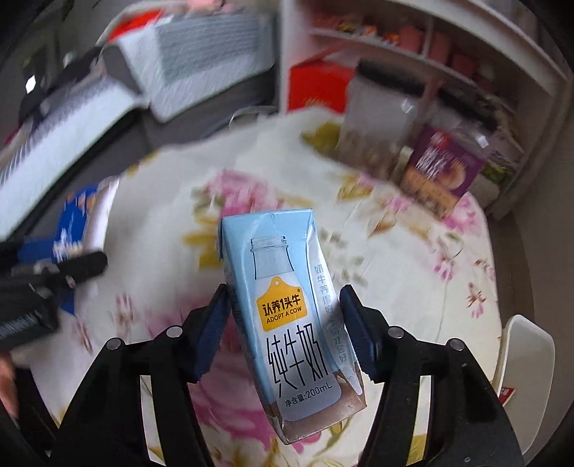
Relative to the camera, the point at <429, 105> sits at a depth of 19.6 cm.
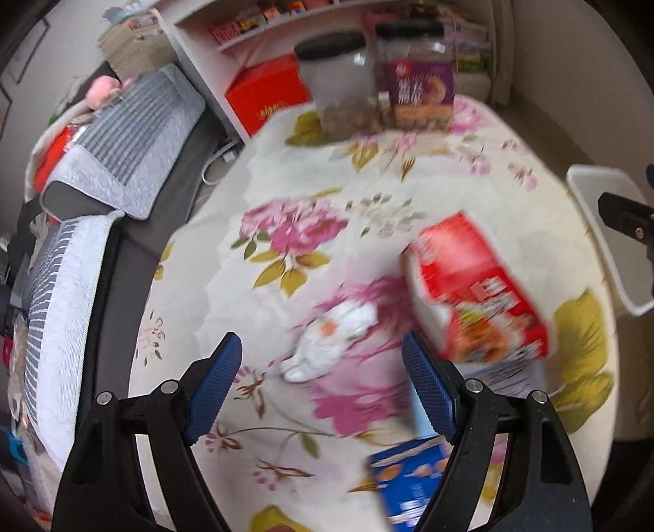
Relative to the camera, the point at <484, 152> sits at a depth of 25.4 cm.
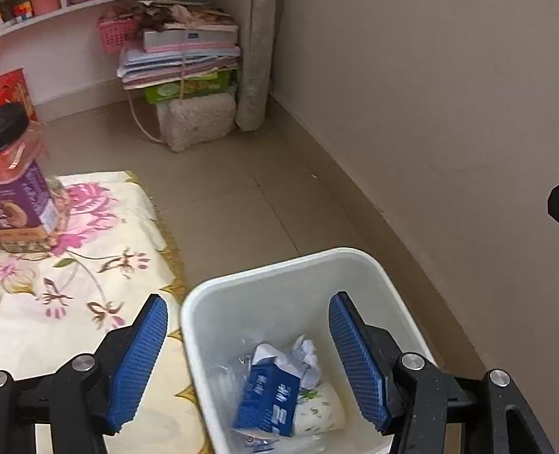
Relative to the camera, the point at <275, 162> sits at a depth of 87.0 cm.
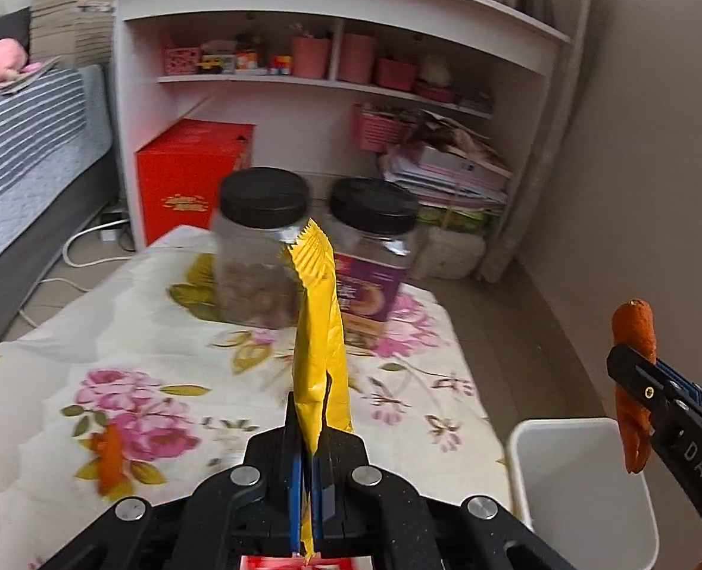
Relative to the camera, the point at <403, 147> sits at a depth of 90.6 cm.
